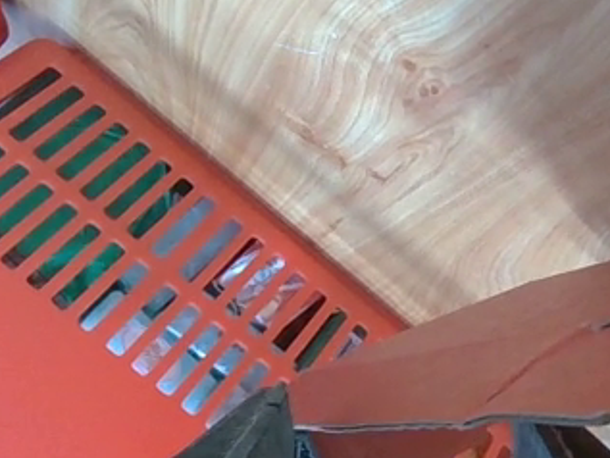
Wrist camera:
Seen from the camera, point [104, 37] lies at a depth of 424 mm.
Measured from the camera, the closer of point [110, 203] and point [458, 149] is point [458, 149].
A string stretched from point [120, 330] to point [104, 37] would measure 142 mm.
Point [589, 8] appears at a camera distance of 203 mm.
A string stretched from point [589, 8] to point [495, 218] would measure 114 mm.
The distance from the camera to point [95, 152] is 434 mm.
